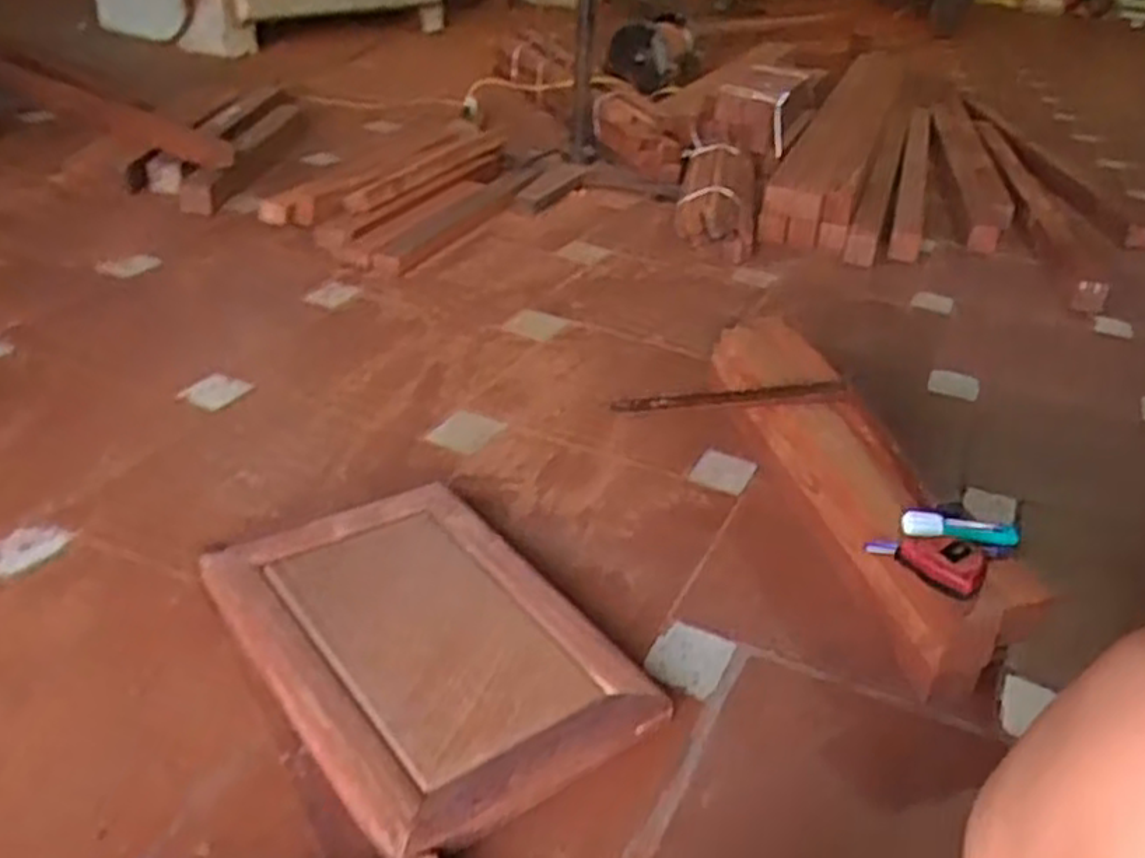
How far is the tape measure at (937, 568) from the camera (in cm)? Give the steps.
Edge pixels: (896, 551), (985, 580)
Actual size parallel to the image plane ≈ 8.1 cm
Size in pixels = √((985 - 896)² + (580 - 551)²) = 94 px
Focal length ≈ 940 px
Distance from the camera = focal length · actual size / size in pixels = 940 · 8.1 / 94 = 81.0 cm
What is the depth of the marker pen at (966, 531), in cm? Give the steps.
Edge pixels: (899, 520), (1020, 535)
Actual size parallel to the image plane ≈ 11.3 cm
Size in pixels = √((1020 - 899)² + (535 - 520)²) = 122 px
Distance from the camera = focal length · actual size / size in pixels = 940 · 11.3 / 122 = 87.1 cm
